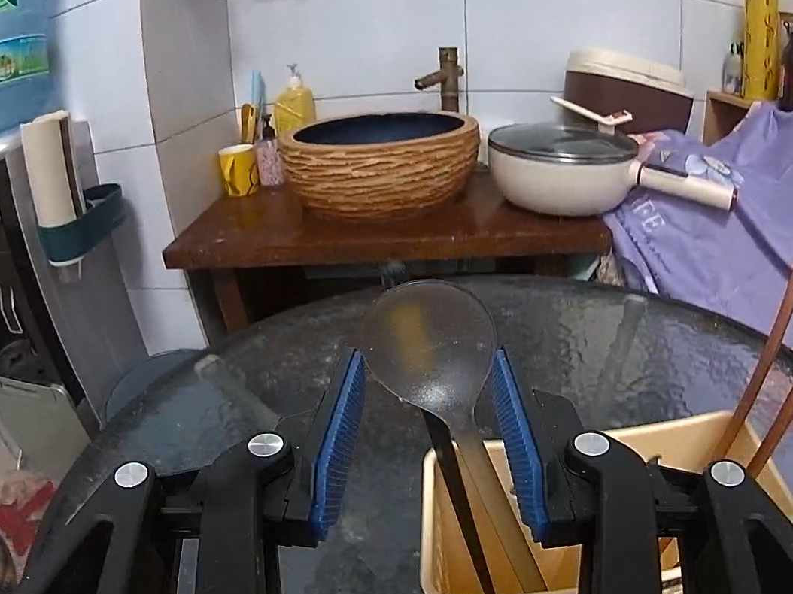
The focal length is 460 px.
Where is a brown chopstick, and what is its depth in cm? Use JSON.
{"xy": [771, 350], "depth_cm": 15.5}
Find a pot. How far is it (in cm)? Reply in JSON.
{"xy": [560, 177], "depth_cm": 72.5}
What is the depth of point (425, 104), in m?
1.108
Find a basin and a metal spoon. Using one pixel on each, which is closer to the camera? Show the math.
Basin: at (384, 162), depth ≈ 72.1 cm
Metal spoon: at (430, 344), depth ≈ 11.6 cm
Comparison: 11.6 < 72.1
Answer: metal spoon
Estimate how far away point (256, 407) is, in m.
0.397
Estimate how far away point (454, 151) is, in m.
0.775
